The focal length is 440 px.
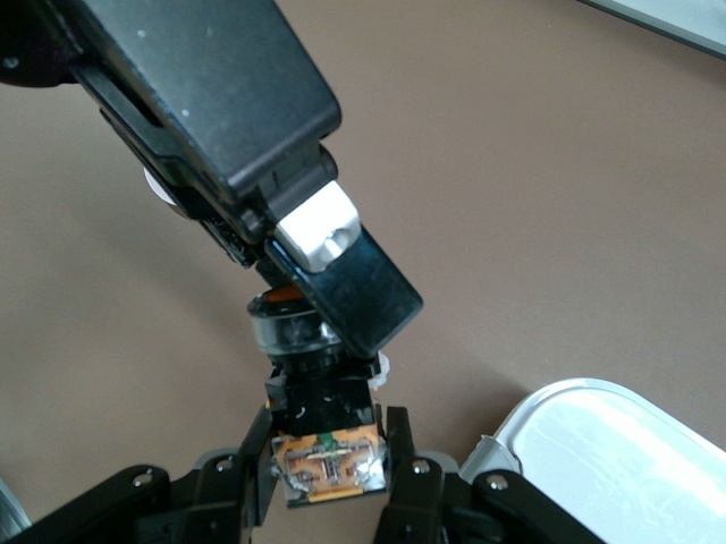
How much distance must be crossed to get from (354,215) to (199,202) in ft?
0.186

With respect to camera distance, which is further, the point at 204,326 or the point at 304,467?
the point at 204,326

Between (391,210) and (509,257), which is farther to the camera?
(391,210)

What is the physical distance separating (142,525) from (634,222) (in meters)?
0.538

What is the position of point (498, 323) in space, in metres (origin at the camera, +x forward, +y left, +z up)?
(0.486, -0.147, -0.055)

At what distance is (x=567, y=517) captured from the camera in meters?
0.096

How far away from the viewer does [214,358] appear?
1.752 feet

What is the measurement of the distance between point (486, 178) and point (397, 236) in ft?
0.424

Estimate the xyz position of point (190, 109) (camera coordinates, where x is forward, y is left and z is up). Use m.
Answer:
(0.098, 0.039, 0.037)

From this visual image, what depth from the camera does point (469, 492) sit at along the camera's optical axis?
112 mm

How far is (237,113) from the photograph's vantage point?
0.100 metres

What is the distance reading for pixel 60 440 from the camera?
541mm

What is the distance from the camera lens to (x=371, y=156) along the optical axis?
0.572 m

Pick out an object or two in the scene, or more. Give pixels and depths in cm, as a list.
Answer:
- orange switch (324, 453): 13.4 cm

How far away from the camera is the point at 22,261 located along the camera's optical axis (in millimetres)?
627

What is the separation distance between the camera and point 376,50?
61.7cm

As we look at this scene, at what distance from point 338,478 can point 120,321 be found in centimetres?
53.7

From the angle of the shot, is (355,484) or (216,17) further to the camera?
(355,484)
